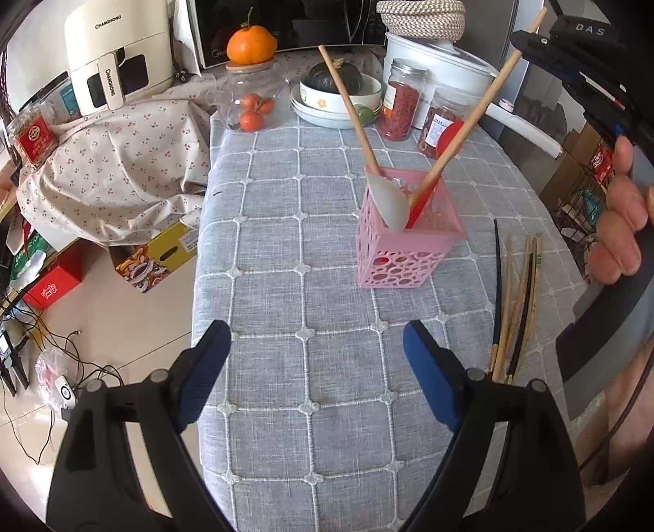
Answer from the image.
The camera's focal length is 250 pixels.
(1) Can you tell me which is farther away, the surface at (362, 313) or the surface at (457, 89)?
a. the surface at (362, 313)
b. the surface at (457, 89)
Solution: b
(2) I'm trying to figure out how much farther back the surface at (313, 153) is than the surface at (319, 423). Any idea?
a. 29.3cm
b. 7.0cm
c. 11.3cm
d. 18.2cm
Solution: d
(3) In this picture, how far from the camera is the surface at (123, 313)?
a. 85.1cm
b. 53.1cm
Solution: b
